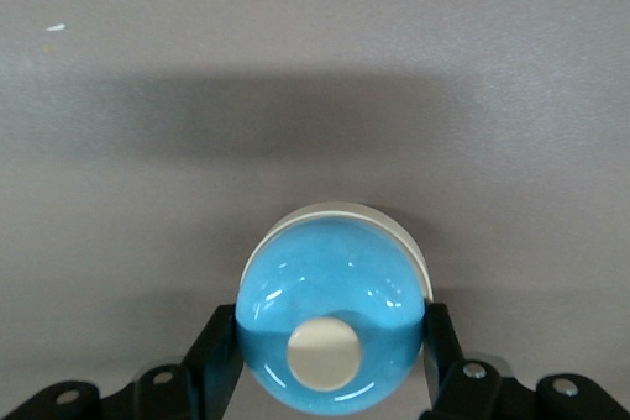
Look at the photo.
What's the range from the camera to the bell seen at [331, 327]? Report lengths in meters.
0.12 m

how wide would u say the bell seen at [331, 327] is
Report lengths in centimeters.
5 cm

